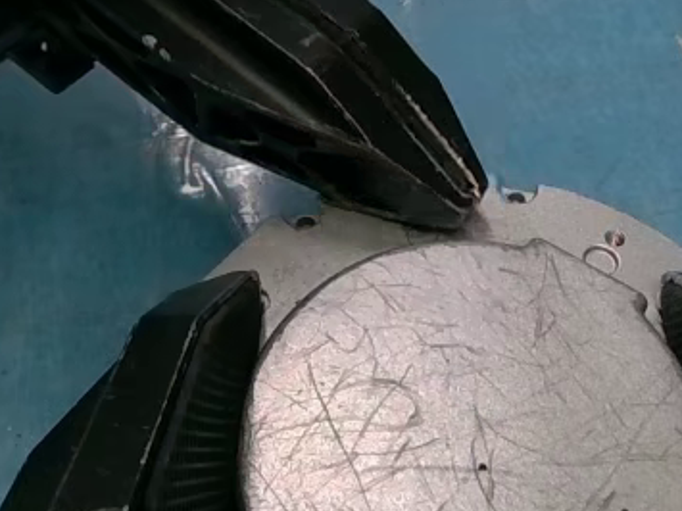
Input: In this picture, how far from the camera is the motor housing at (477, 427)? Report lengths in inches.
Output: 3.3 in, roughly.
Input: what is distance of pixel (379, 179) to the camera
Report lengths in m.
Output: About 0.103 m from the camera.
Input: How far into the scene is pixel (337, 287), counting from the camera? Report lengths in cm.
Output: Close to 9.6 cm.
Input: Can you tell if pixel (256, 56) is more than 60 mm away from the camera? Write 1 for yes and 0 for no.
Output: 1
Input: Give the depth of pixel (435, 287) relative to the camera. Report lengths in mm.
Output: It's roughly 95 mm from the lens.
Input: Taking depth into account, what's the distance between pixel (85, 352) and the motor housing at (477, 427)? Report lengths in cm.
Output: I'd say 8.9 cm.
